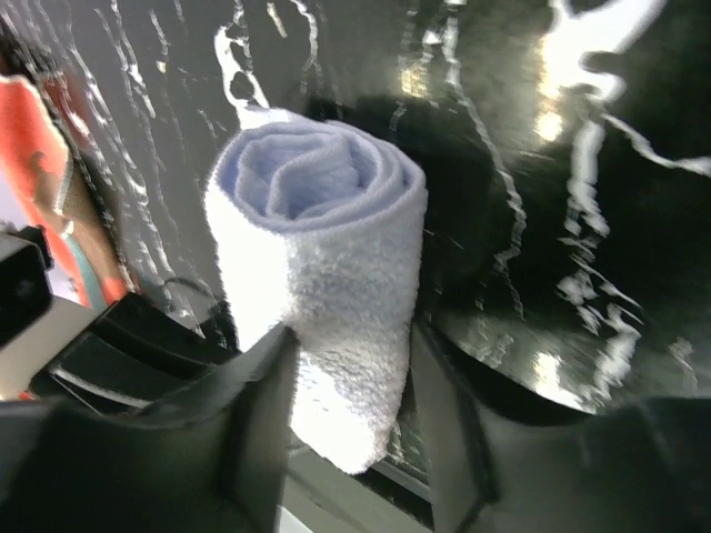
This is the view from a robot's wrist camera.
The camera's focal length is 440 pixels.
I'd like the distance from the camera to the spot at (327, 361).
(A) 630 mm (B) 1325 mm (C) 142 mm (D) 300 mm
Answer: (C) 142 mm
I'd like the distance from the camera to the spot at (414, 258).
(A) 130 mm (B) 198 mm
Answer: (A) 130 mm
I'd like the distance from the camera to the spot at (441, 177).
(A) 184 mm (B) 127 mm
Answer: (B) 127 mm
I'd like the distance from the camera to the spot at (640, 102).
(A) 40 mm (B) 192 mm (C) 87 mm
Answer: (C) 87 mm
I'd like the distance from the camera to the spot at (114, 129).
(A) 84 mm (B) 276 mm (C) 500 mm (D) 152 mm
Answer: (B) 276 mm
I'd like the distance from the camera to the spot at (79, 119).
(A) 447 mm (B) 312 mm (C) 151 mm (D) 217 mm
Answer: (B) 312 mm
What's the camera depth reading for the spot at (582, 322)?
(A) 118 mm (B) 248 mm (C) 56 mm
Answer: (A) 118 mm
What's the spatial distance between the spot at (582, 322) and the spot at (79, 119)?
(A) 88 mm (B) 350 mm (C) 175 mm
Answer: (B) 350 mm
